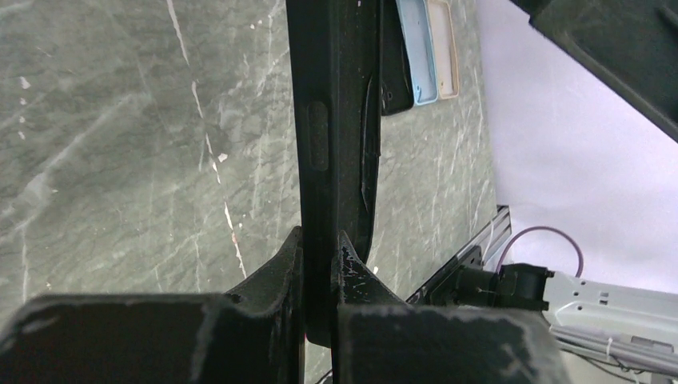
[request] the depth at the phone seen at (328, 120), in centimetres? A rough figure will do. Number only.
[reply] 9
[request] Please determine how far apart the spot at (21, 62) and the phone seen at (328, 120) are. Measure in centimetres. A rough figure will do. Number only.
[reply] 22
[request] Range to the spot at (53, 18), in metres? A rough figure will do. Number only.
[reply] 0.21
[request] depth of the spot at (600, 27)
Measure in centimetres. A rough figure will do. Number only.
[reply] 11
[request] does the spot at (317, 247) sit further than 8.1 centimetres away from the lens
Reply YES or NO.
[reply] YES.
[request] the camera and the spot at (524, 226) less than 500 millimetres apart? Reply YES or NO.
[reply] NO.
